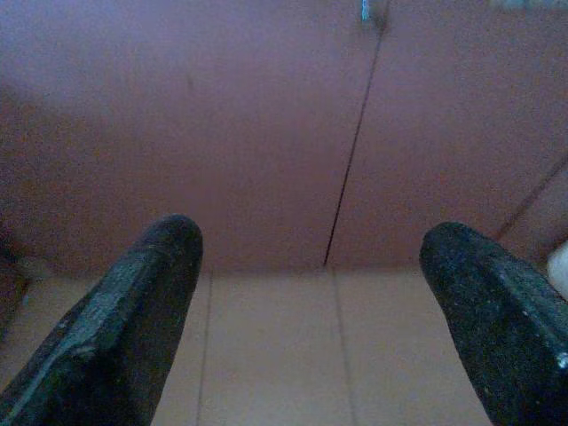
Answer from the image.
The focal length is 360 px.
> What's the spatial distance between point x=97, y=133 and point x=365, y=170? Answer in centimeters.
It's about 39.3cm.
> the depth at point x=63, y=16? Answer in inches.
It's about 14.4in away.
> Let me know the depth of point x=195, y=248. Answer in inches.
Looks like 3.8in.
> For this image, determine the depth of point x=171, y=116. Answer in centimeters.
Somewhere near 46.8cm.
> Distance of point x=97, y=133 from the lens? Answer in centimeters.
About 48.6cm from the camera.
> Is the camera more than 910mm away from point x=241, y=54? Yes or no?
no
